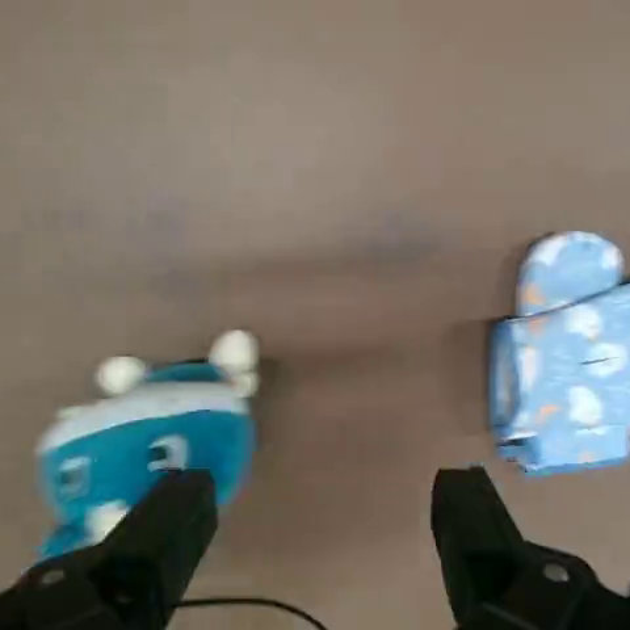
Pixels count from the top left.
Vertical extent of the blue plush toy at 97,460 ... 0.194 m
